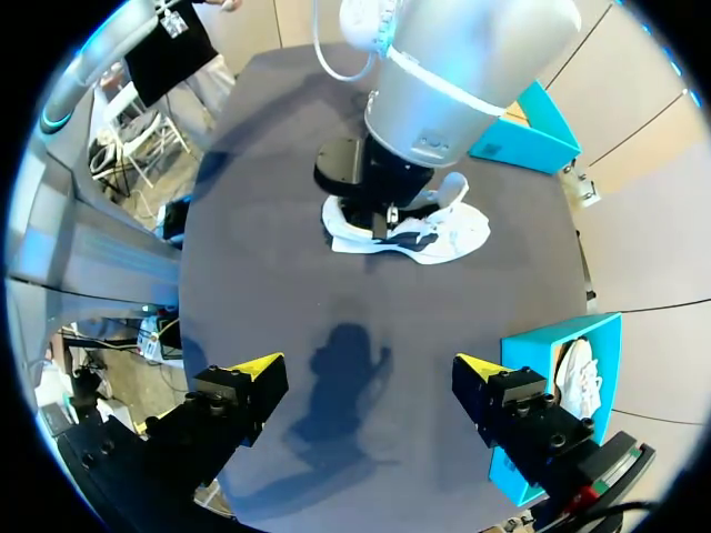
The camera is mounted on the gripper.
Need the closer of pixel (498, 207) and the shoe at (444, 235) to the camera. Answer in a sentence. Of pixel (498, 207) and the shoe at (444, 235), the shallower in depth is the shoe at (444, 235).
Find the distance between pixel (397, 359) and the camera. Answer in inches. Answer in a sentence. Pixel (397, 359) is at a depth of 14.9 inches.
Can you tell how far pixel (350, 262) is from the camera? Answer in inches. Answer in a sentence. Pixel (350, 262) appears at a camera distance of 15.7 inches.
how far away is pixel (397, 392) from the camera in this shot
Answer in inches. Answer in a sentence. Measured from the camera, pixel (397, 392) is 14.5 inches away.
